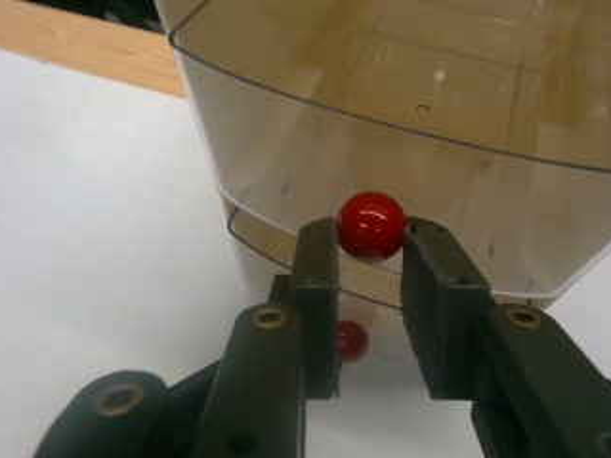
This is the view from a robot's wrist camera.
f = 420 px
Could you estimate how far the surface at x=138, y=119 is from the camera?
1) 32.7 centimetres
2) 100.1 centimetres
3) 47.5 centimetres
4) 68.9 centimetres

1

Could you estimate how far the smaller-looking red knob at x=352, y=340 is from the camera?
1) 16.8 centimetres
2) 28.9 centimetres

1

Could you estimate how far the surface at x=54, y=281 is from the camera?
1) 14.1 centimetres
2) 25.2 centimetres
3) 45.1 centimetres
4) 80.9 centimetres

2

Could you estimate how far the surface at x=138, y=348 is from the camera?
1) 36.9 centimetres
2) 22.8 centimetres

2

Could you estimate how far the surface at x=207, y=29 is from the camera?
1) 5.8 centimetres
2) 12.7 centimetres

2

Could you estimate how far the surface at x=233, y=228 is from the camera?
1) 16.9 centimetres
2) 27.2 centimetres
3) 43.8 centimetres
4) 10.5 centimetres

1

